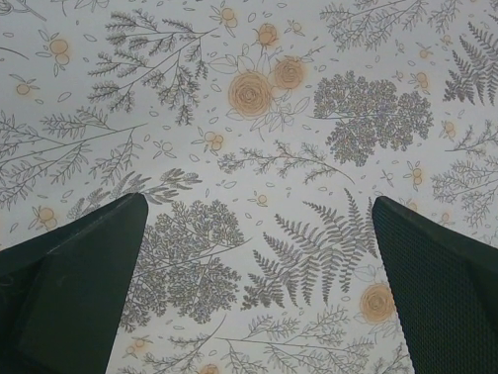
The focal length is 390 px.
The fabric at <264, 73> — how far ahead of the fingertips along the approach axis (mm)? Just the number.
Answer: 194
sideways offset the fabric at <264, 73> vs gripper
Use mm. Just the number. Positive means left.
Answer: -4
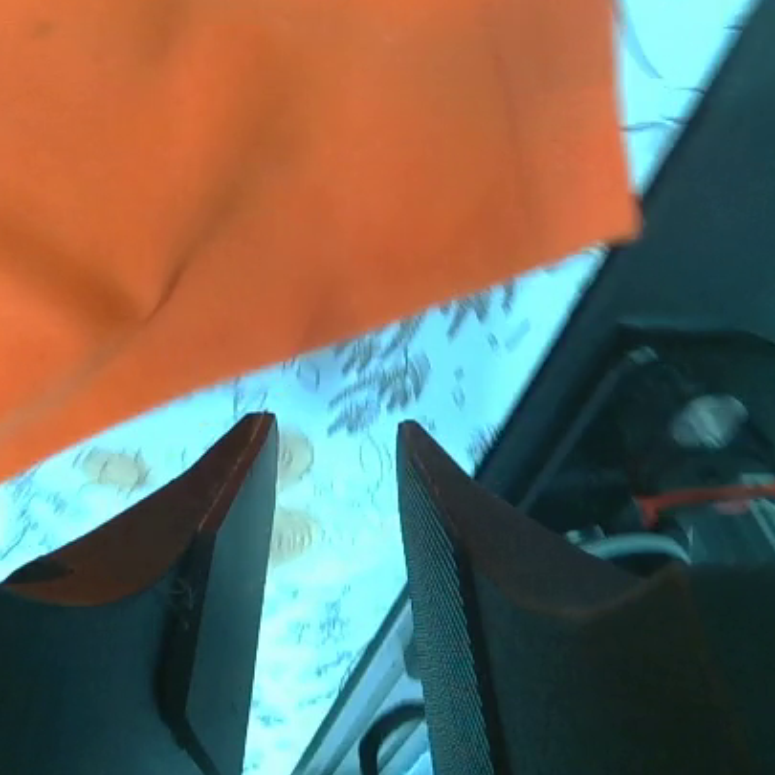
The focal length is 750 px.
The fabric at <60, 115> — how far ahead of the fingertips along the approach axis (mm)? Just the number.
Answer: 28
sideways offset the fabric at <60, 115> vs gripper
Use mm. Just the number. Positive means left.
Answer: +46
